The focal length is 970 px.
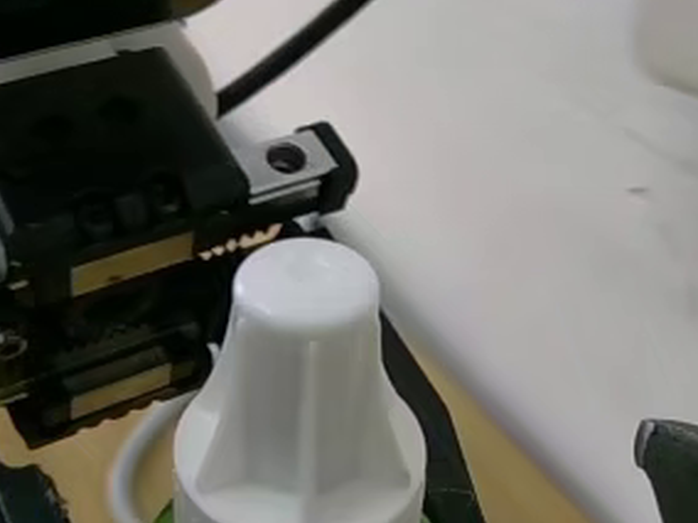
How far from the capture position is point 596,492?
331 millimetres

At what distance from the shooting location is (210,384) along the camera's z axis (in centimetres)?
9.4

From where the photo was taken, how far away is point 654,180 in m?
0.275

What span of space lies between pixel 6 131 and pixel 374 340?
0.217 ft

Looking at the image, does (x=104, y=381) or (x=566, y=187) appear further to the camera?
(x=566, y=187)

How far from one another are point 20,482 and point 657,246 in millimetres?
209

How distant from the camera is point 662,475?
4.03 inches

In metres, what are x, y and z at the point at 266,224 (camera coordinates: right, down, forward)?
(-0.013, -0.005, 0.148)

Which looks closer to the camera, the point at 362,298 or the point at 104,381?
the point at 362,298

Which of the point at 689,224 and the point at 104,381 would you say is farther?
the point at 689,224

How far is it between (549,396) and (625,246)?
78 millimetres

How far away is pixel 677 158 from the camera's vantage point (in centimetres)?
26.6

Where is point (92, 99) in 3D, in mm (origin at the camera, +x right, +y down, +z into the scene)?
(-36, -23, 134)

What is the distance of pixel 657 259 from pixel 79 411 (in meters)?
0.185

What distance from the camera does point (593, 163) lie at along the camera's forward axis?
294 millimetres

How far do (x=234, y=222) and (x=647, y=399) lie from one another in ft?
0.661

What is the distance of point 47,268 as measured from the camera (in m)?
0.124

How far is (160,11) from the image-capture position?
13.1 centimetres

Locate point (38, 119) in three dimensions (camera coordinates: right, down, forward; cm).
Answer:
(-4.3, -1.9, 13.0)

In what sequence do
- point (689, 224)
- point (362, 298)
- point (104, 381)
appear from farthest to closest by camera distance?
point (689, 224) > point (104, 381) > point (362, 298)

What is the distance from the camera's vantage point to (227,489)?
0.302 feet

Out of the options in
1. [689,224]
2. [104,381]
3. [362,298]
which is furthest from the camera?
[689,224]

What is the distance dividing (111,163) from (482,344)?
10.34 inches
